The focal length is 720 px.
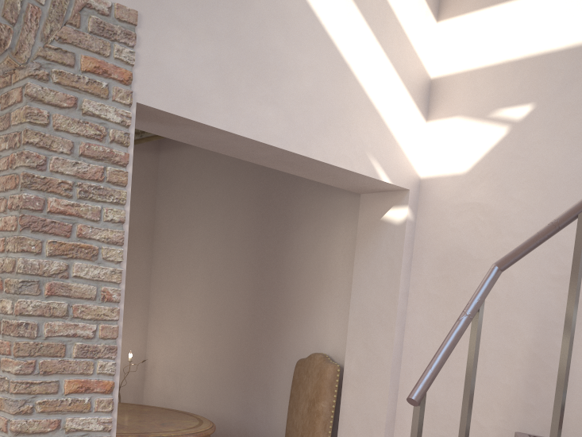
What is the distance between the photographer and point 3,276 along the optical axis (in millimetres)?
2895

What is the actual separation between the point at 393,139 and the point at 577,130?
99 cm

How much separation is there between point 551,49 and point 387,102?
2.83 feet

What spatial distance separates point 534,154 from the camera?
153 inches

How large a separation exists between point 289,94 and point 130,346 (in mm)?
3355

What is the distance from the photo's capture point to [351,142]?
4031 mm

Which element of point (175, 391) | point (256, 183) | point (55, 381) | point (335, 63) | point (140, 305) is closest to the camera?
point (55, 381)

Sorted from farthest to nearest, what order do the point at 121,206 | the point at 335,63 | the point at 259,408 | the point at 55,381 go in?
the point at 259,408 > the point at 335,63 > the point at 121,206 > the point at 55,381

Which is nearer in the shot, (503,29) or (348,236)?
(503,29)

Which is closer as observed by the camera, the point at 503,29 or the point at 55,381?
the point at 55,381

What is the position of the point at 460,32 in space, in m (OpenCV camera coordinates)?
(0.95, -1.00, 4.40)

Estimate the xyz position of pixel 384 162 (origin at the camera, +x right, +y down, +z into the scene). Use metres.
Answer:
(0.52, -0.30, 4.21)

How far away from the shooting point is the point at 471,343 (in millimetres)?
2771

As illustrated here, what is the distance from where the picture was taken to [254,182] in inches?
220

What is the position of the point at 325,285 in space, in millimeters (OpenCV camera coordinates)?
(227, 440, 4858)

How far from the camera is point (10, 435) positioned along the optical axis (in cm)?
270

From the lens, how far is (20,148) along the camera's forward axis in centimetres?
288

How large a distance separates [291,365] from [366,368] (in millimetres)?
786

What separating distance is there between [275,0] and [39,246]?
5.45 ft

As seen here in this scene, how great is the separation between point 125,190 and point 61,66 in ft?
1.62

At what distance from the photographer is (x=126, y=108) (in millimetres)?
3137

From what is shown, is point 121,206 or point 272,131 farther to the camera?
point 272,131

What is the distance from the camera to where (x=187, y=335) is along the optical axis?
5954mm
